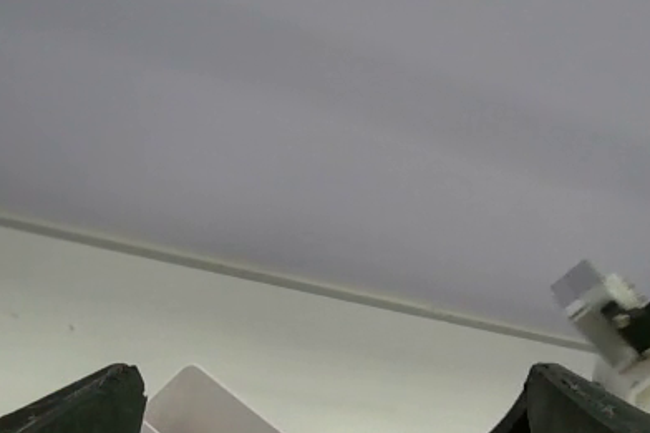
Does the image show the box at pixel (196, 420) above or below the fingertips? below
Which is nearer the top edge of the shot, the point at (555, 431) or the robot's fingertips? the robot's fingertips
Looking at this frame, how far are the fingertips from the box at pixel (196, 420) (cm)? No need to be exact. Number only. 34
